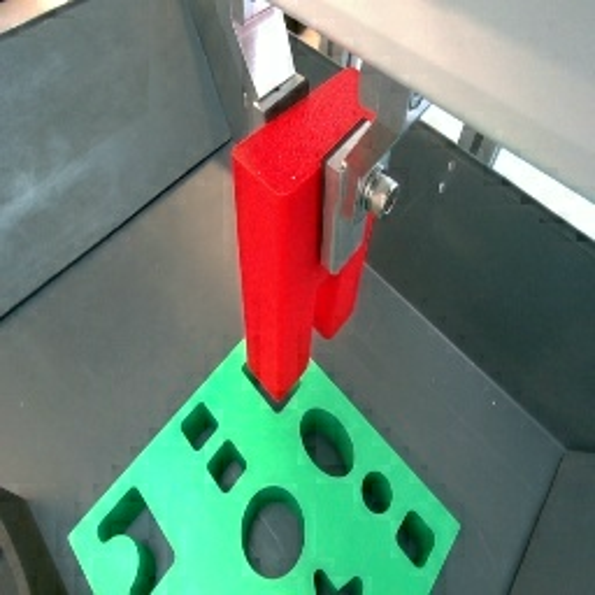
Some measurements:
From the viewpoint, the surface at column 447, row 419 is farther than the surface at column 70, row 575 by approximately 3 in.
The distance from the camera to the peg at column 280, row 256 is 5 in.
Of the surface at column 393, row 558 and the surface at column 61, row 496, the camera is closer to the surface at column 393, row 558.
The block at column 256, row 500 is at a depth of 13 in.
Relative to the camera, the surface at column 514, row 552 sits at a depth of 13 in.
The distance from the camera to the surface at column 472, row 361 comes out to 17 in.
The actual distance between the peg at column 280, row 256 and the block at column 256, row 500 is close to 10 in.
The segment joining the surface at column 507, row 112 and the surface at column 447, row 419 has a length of 15 in.
